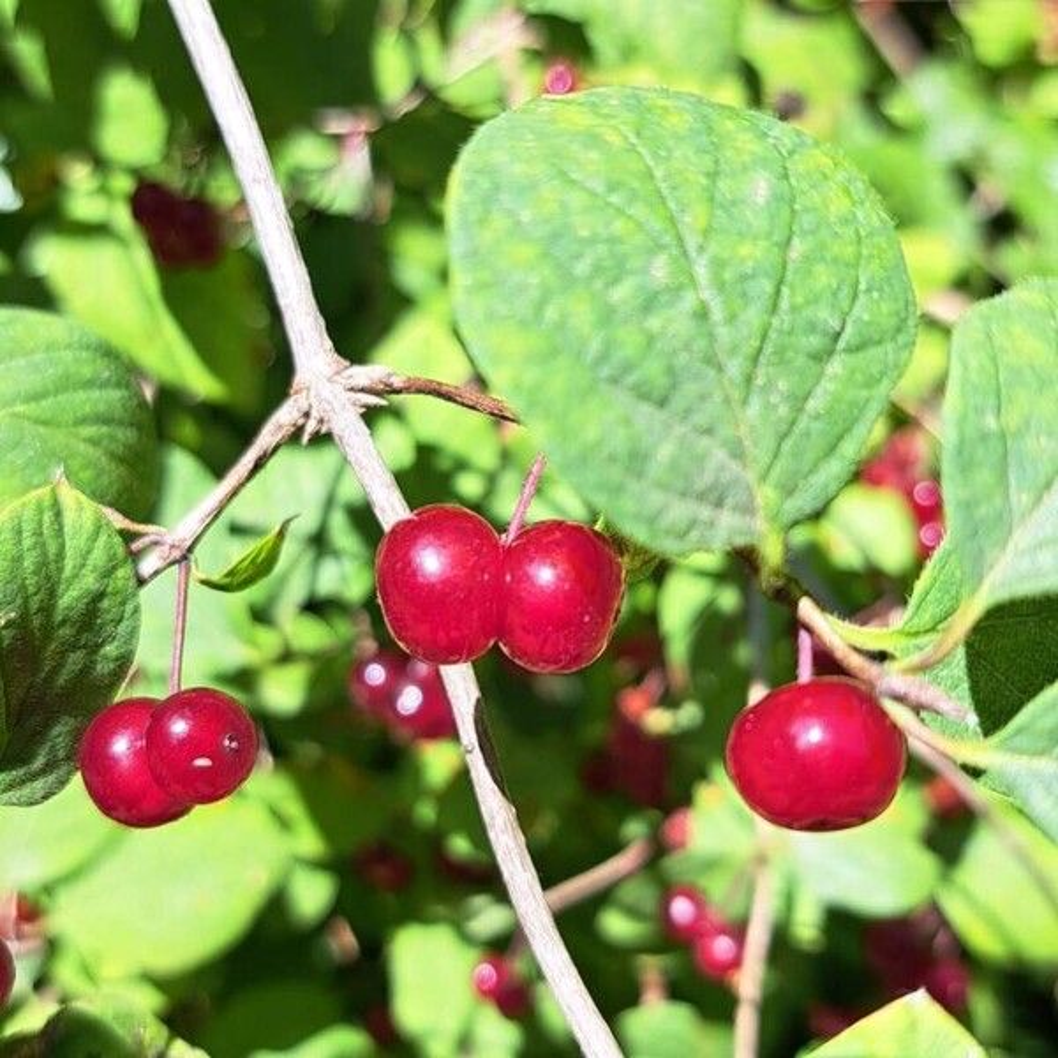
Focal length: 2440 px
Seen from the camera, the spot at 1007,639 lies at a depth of 16.2 centimeters.
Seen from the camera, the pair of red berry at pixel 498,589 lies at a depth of 16.1 centimeters.
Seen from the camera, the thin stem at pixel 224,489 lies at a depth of 16.7 centimeters.
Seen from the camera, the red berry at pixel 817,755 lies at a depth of 14.8 centimeters.
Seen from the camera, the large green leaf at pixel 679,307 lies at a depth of 14.8 centimeters.
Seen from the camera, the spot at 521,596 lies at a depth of 15.8 centimeters.
